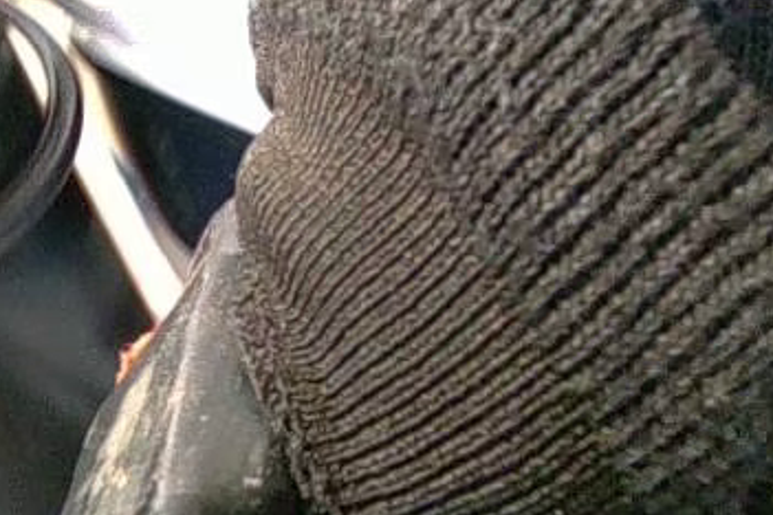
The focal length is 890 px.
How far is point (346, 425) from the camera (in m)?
0.059
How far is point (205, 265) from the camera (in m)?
0.071
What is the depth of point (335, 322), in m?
0.060
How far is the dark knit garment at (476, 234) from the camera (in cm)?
5.7
